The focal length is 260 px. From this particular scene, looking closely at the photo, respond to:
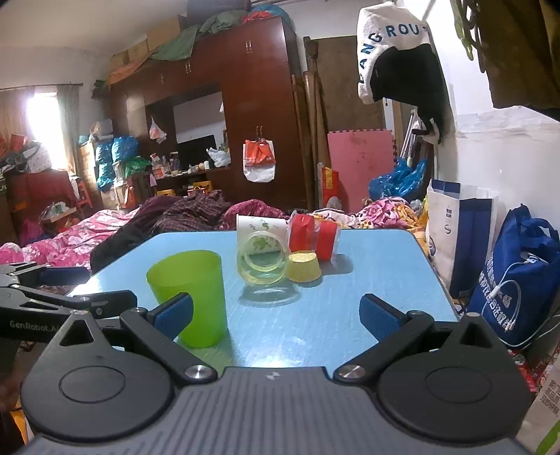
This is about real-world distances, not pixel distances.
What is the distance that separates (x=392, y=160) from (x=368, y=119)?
1.753ft

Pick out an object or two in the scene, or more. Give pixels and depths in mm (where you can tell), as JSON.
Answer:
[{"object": "small yellow cup", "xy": [304, 266], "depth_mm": 335}, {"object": "green cup", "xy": [206, 301], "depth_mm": 222}, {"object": "red cup", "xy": [315, 234], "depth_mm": 364}, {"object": "clear yellowish cup", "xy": [260, 262]}]

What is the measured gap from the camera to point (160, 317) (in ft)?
0.332

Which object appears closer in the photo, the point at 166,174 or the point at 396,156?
the point at 396,156

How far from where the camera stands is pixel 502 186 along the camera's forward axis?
604 mm

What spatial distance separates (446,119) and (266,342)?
4.492ft

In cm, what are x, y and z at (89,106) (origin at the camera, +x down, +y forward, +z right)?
(-197.5, 285.5, -292.5)

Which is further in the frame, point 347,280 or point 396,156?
point 396,156

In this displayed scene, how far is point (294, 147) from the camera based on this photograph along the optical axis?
2467 mm

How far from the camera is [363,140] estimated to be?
8.569 feet

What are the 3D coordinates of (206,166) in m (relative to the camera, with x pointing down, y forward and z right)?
(-0.823, 2.948, -0.864)

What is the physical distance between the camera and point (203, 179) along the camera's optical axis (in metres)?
2.938

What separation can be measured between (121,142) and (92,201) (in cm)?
96.6

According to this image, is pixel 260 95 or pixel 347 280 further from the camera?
pixel 260 95

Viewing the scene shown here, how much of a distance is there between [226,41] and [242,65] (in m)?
0.378

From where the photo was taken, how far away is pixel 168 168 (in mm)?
3182

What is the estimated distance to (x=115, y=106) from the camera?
296.9cm

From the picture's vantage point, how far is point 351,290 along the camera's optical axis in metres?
0.309
